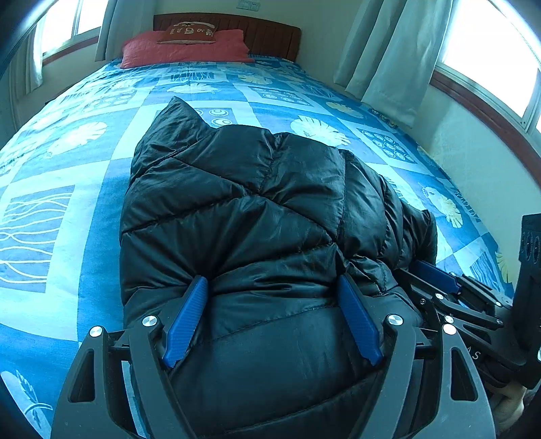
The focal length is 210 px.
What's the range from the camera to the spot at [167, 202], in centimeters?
Roughly 10.3 centimeters.
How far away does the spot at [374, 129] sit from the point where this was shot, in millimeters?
Roughly 529 millimeters.
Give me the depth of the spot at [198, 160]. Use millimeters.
Roughly 114 millimeters.
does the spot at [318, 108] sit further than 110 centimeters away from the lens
No.
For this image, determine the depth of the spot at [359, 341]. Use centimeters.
Roughly 6.9 centimeters.
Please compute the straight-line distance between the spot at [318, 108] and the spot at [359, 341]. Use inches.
Roughly 22.9 inches.
